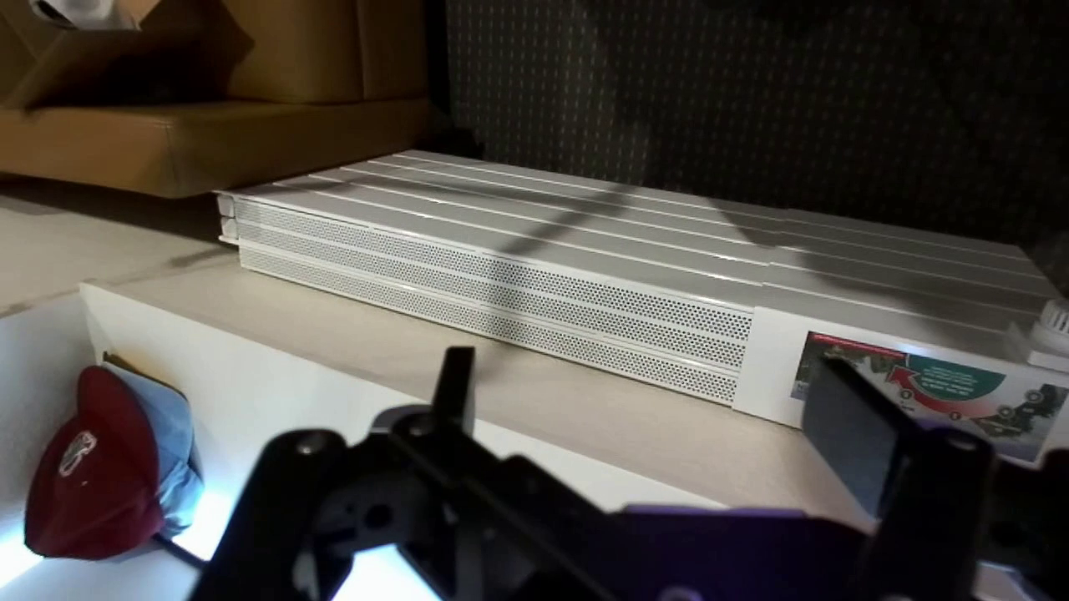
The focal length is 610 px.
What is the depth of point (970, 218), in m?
1.027
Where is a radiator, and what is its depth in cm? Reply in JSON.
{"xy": [534, 225], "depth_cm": 80.3}
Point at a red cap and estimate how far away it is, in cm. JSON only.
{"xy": [97, 468], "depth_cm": 73.2}
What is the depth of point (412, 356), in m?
0.678
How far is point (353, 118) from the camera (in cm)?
104.1
